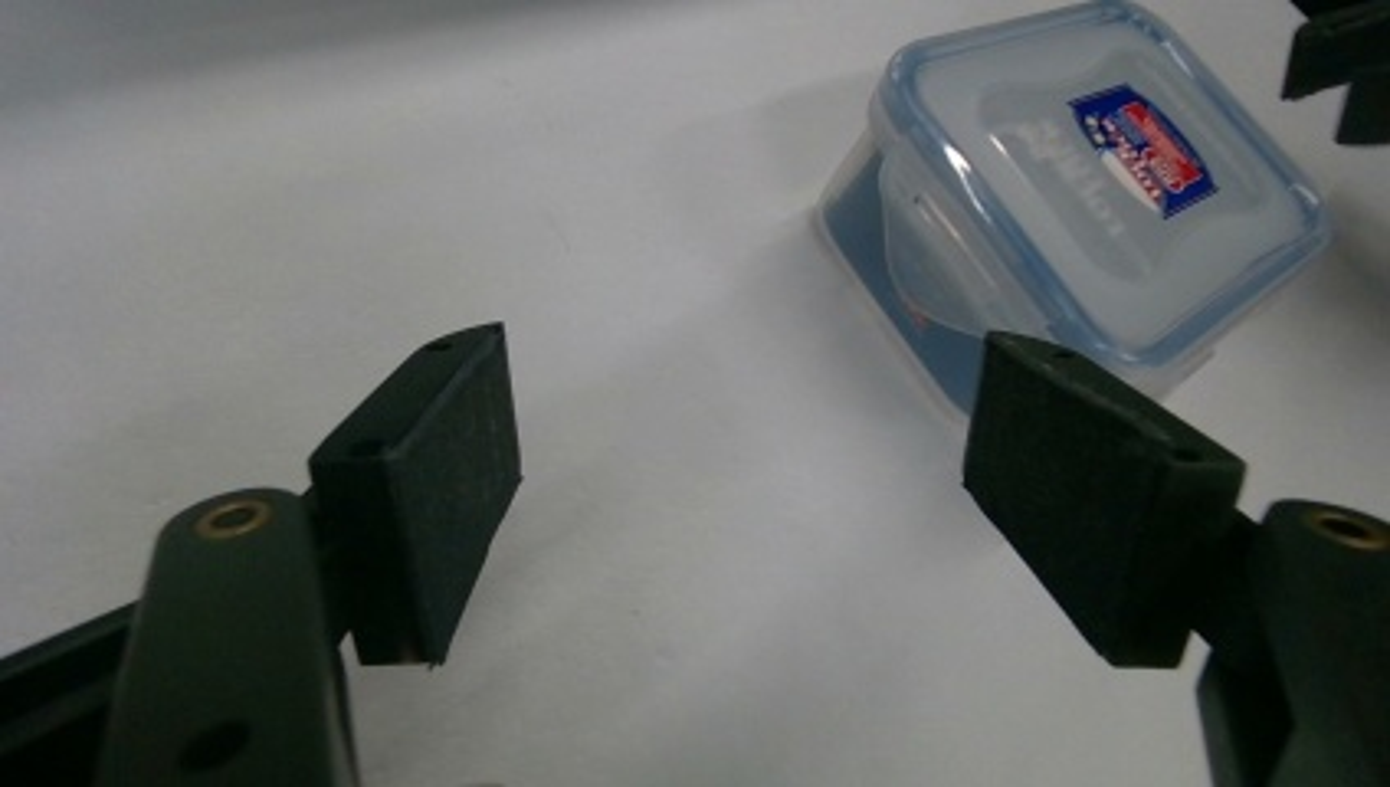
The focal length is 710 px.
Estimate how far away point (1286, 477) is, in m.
0.226
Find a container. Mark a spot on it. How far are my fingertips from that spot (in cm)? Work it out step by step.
Where the fingertips would meet: pixel (726, 362), depth: about 10.8 cm
Container: pixel (1070, 204), depth: about 16.0 cm
Ahead = object depth - fingertip depth = 16.0 - 10.8 = 5.2 cm
Right of the fingertips: about 8.0 cm
Down from the fingertips: about -3.8 cm
Straight-line distance = sqrt(ahead^2 + right^2 + down^2) = sqrt(5.2^2 + 8.0^2 + (-3.8)^2) = 10.3 cm
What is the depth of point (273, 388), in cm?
13.3
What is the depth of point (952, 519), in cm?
17.4
